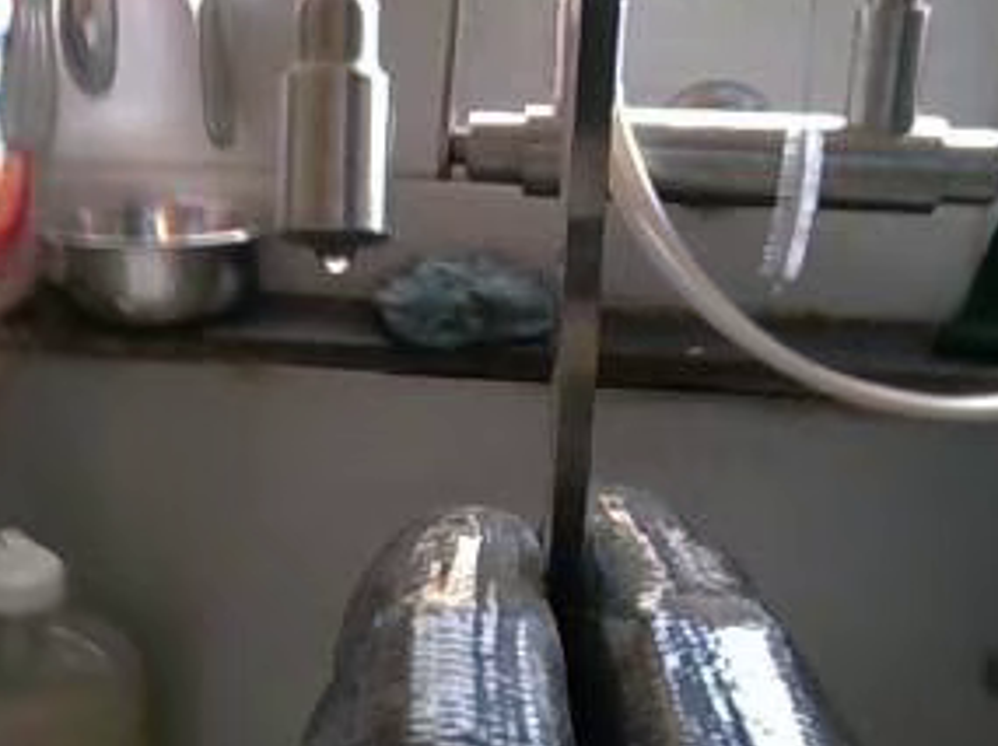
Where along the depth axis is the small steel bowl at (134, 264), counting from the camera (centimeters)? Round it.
49 centimeters

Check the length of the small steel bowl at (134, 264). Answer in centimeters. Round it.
7 centimeters

